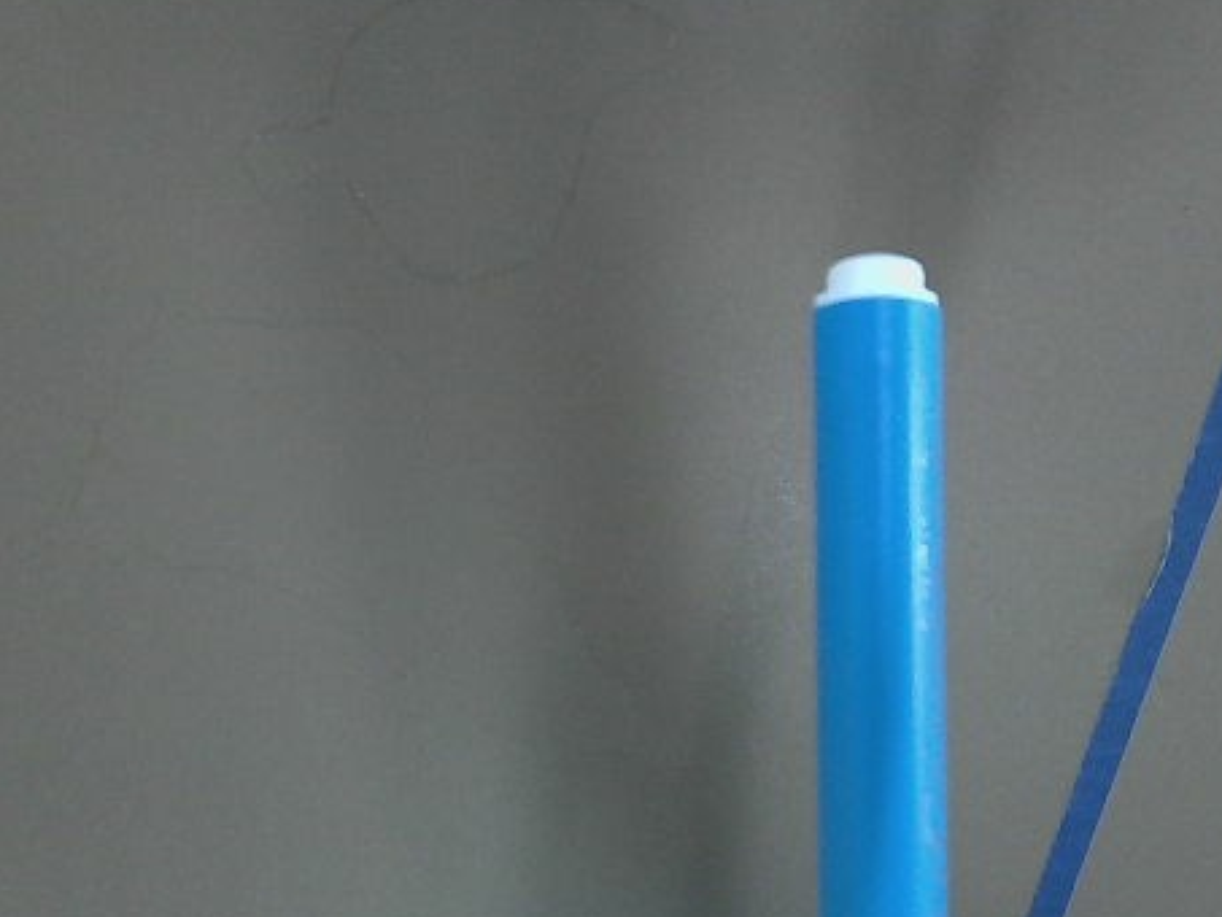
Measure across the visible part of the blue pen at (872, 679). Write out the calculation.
True span ≈ 1.4 cm
Opposite edges: (821, 680), (942, 679)
Span in the image = √((942 − 821)² + (680 − 679)²) = 121 px
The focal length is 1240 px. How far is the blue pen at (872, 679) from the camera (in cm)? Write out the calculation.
Depth = focal length × true span / span in the image = 1240 × 1.4 / 121 = 14.3 cm
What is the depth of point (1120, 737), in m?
0.34
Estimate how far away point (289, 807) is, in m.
0.36
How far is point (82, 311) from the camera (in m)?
0.32
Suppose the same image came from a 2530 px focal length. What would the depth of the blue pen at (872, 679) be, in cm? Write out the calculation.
Depth = focal length × true span / span in the image = 2530 × 1.4 / 121 = 29.3 cm
